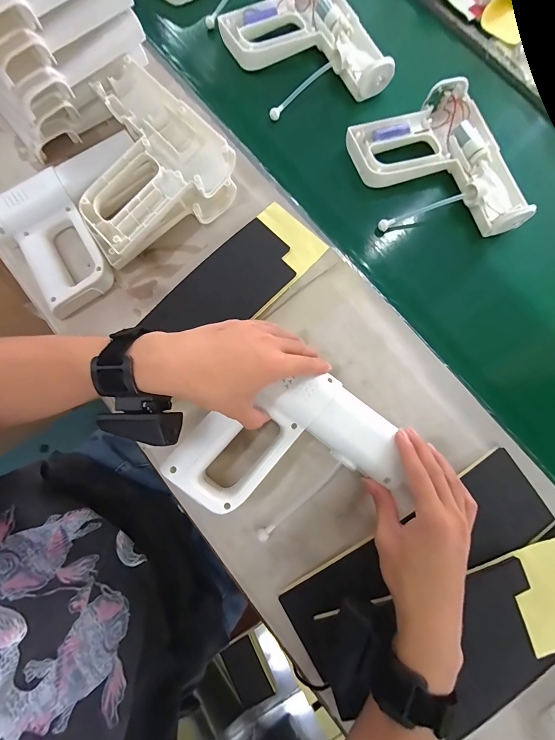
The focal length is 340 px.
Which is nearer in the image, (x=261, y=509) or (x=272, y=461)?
(x=272, y=461)

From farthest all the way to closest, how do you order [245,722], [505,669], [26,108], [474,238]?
[245,722] → [474,238] → [26,108] → [505,669]

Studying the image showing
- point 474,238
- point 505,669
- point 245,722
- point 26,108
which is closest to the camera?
point 505,669

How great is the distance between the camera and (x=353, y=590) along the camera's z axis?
0.353 metres

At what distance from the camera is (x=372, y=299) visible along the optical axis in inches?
16.89

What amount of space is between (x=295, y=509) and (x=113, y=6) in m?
0.605

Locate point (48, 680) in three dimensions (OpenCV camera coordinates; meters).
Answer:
(-0.165, 0.224, 0.243)

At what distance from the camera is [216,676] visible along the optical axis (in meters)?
1.002

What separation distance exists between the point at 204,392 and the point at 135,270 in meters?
0.251

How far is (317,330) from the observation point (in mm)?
413

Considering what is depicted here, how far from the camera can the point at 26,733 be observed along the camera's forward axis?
207mm

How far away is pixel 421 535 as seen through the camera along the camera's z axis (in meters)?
0.284

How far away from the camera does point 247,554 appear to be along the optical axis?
37.7 cm

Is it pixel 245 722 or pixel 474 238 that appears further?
pixel 245 722

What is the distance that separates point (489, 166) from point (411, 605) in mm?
530

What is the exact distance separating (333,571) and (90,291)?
426 millimetres

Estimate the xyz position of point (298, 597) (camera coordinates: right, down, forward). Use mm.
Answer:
(22, 242, 357)

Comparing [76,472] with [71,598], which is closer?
[71,598]

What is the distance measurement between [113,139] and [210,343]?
366mm

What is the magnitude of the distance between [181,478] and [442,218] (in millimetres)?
482

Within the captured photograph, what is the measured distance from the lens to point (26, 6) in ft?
1.095

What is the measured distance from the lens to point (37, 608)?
25.5 cm

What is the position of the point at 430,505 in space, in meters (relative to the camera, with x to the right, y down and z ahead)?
(0.130, 0.115, 0.285)
